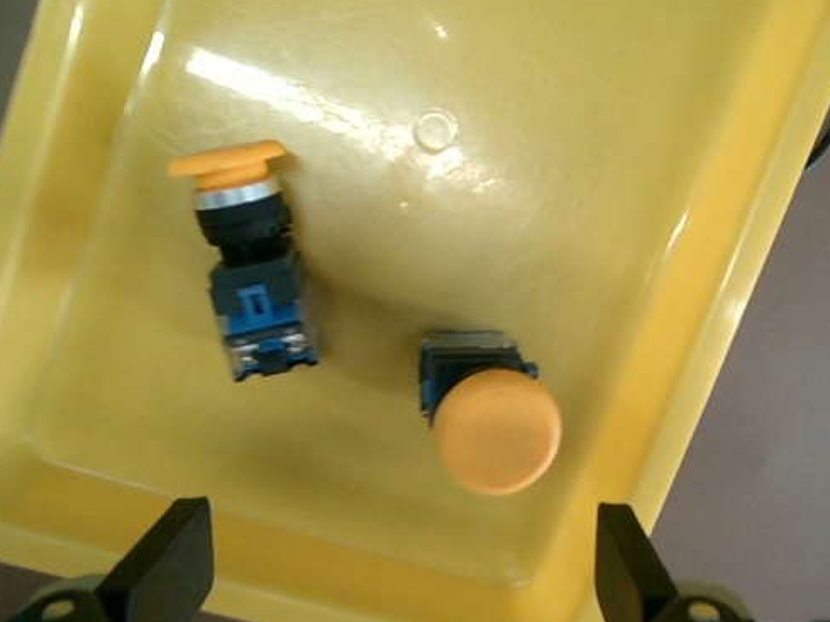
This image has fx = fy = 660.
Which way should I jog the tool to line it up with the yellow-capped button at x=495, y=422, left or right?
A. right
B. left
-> A.
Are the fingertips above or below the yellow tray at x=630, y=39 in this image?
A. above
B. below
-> B.
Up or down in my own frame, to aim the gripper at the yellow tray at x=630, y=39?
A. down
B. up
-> B.
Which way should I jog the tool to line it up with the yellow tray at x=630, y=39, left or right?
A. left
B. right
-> B.
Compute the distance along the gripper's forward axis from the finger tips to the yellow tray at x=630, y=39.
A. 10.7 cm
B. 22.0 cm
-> A.
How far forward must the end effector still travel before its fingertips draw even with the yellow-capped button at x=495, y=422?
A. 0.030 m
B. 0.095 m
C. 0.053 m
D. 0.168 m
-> A.
